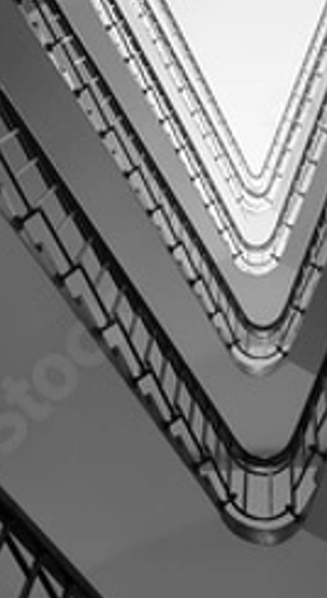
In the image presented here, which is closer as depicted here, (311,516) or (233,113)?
(311,516)

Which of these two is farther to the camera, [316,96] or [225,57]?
[225,57]

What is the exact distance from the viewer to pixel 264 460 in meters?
8.03

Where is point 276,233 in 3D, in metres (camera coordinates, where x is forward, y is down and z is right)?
(12.39, -0.68, 1.17)

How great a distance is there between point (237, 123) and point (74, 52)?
8450mm

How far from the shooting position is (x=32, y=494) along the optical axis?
23.5 ft

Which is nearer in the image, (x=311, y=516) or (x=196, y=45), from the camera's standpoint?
(x=311, y=516)

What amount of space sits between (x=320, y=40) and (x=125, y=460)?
9.34 meters

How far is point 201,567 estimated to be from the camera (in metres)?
7.61

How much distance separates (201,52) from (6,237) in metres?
11.0

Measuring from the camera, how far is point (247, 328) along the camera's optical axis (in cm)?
990

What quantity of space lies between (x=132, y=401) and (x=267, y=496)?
2551 mm

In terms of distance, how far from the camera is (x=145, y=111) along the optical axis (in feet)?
34.2

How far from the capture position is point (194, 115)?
13737 mm

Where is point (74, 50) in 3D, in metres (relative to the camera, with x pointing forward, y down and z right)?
(9.27, -1.94, -0.70)

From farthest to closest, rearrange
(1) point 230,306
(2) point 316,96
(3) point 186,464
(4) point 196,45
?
(4) point 196,45, (2) point 316,96, (1) point 230,306, (3) point 186,464

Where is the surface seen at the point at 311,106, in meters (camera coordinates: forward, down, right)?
(12.72, -2.06, 1.58)

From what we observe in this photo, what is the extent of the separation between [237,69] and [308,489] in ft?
32.6

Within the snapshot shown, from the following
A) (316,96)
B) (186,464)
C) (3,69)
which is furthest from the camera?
(316,96)

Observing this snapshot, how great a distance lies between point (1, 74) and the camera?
327 inches

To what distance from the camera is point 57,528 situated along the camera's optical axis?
738 cm

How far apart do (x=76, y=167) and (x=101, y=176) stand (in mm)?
189

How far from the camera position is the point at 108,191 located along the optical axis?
340 inches
